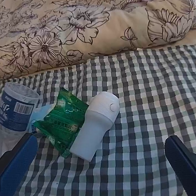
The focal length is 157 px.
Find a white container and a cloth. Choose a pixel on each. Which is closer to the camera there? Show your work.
White container: pixel (97, 123), depth: about 20.3 cm
Cloth: pixel (152, 97), depth: about 24.5 cm
Depths: 20.3 < 24.5
Answer: white container
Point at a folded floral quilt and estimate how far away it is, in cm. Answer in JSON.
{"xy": [64, 21], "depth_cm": 35.2}
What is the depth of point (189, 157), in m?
0.08
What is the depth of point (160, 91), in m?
0.25
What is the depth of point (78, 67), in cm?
33.7
